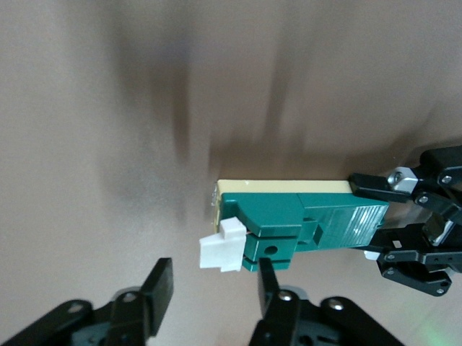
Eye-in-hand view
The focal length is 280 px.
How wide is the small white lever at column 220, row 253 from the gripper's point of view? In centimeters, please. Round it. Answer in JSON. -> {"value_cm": 3}
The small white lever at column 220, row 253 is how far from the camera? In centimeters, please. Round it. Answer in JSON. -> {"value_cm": 17}
